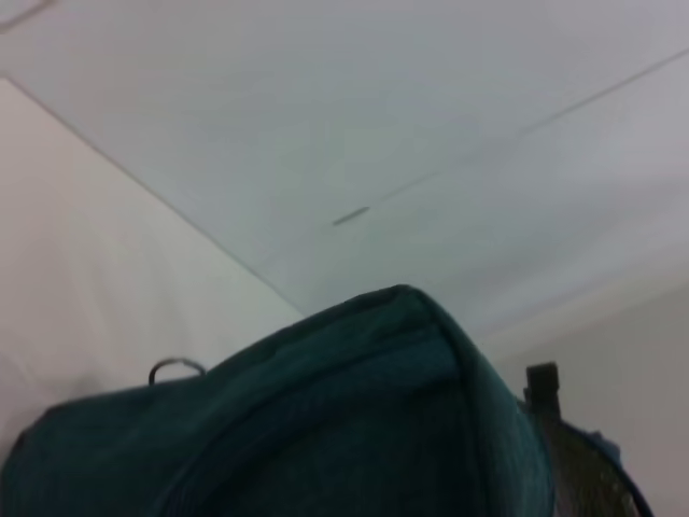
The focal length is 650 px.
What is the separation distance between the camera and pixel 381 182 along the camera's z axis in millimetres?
648

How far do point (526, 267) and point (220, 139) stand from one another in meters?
0.679

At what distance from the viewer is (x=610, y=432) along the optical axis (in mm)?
1555

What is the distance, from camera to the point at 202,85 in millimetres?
448

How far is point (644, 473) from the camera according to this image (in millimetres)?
1519

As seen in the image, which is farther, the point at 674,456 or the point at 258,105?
the point at 674,456

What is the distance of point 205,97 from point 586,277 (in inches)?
37.77

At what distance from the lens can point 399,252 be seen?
81.8cm

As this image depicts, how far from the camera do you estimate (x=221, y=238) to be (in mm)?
636

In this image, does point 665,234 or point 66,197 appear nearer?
point 66,197

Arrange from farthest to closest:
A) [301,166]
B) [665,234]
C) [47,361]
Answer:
[665,234]
[301,166]
[47,361]

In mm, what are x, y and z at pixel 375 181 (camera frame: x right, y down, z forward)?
(37, -79, 641)

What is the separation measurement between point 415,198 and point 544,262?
436mm

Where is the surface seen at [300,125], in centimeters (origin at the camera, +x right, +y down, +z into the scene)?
(-2.9, -10.9, 52.3)

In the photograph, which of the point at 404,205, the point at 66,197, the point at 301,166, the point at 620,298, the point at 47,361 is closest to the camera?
the point at 47,361

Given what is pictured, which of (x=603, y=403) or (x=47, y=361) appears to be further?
(x=603, y=403)

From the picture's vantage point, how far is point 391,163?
62.3 cm

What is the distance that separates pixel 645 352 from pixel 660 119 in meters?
0.997

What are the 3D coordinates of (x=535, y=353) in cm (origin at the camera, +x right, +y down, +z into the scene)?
(49.5, 23.0, 164.8)

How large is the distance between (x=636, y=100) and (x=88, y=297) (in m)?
0.580

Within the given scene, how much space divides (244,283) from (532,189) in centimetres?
36.4

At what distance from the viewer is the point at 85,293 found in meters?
0.378

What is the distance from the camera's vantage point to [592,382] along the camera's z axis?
1.599m
